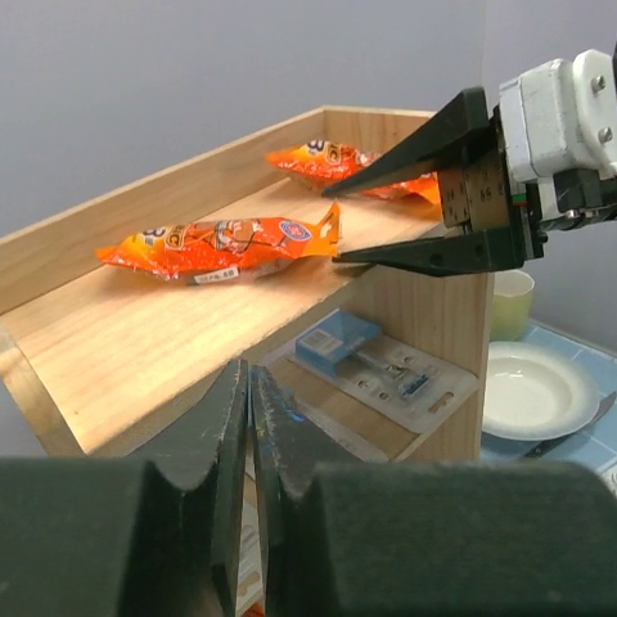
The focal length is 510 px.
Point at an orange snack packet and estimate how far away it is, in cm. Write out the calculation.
Position in the image: (210, 251)
Opposite edges: (115, 265), (339, 233)
Apparent size = √((339 - 115)² + (265 - 233)²) = 226 px
Actual size ≈ 16.1 cm
Depth = focal length × actual size / apparent size = 510 × 16.1 / 226 = 36.3 cm
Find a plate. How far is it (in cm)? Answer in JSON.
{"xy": [541, 397], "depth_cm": 74.6}
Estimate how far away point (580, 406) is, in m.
0.692
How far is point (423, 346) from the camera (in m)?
0.574
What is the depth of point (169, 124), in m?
0.585
